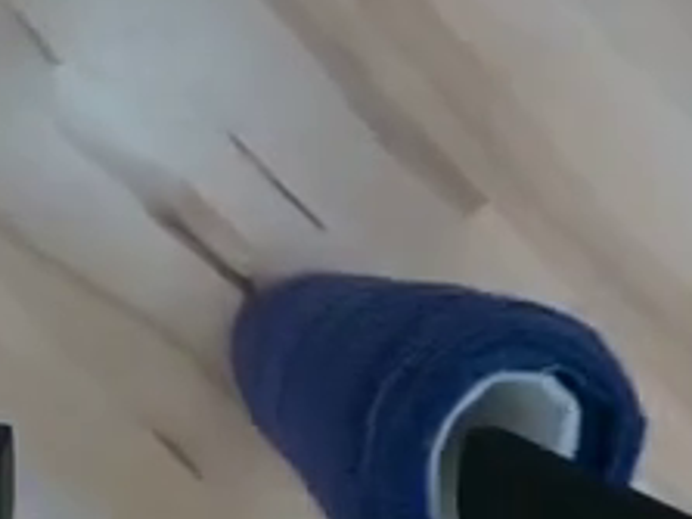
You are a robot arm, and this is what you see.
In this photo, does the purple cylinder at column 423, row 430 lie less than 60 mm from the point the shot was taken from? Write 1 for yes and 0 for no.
0

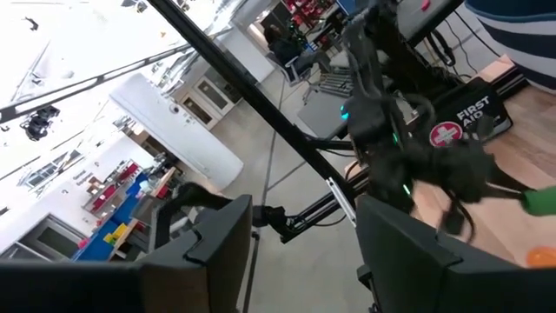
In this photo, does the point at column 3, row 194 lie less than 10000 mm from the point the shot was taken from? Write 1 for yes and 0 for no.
1

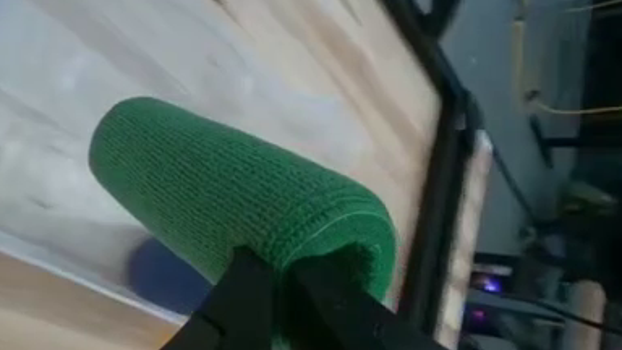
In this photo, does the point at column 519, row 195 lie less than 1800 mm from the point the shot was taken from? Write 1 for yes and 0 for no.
0

